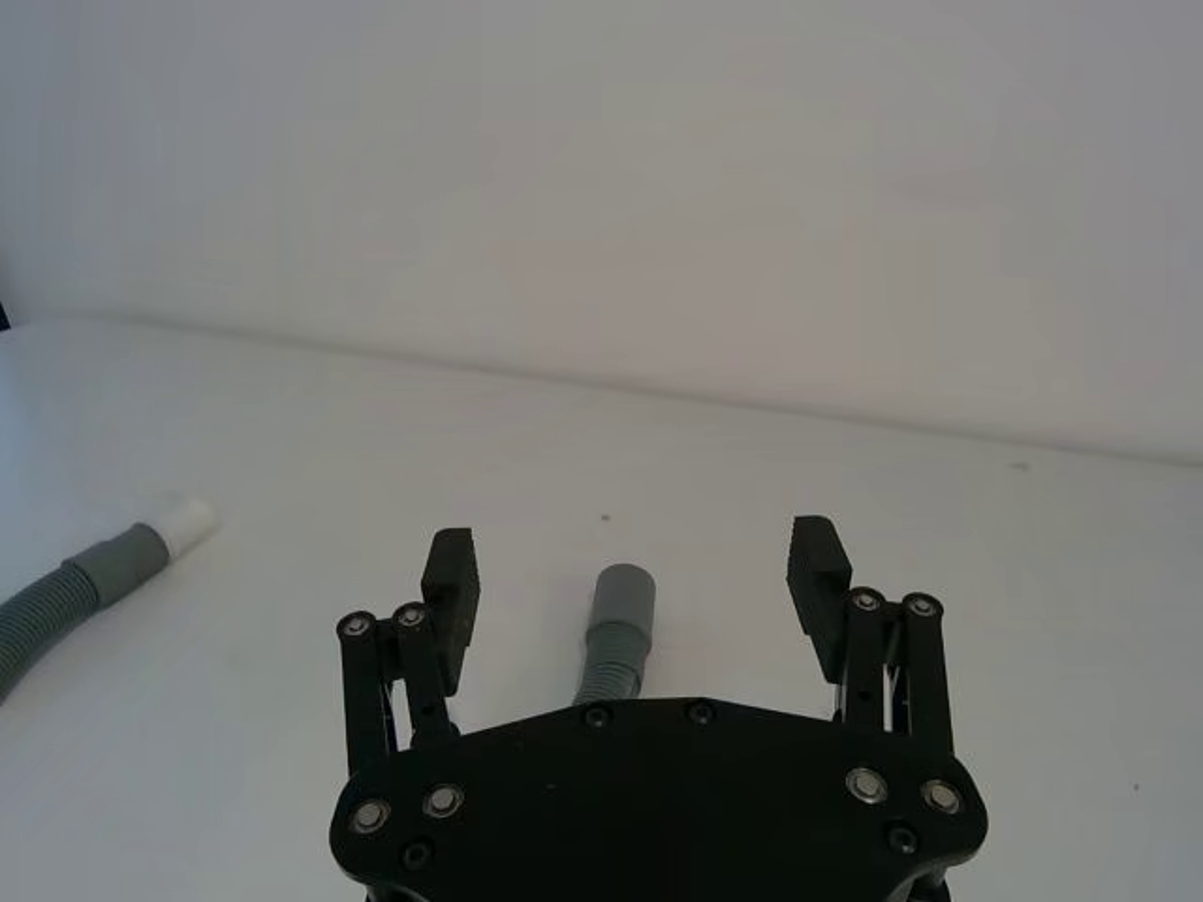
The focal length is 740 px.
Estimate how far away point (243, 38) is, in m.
0.50
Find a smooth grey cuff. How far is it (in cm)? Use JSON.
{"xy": [621, 592], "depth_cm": 32.5}
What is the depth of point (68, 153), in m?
0.59
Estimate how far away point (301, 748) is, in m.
0.29
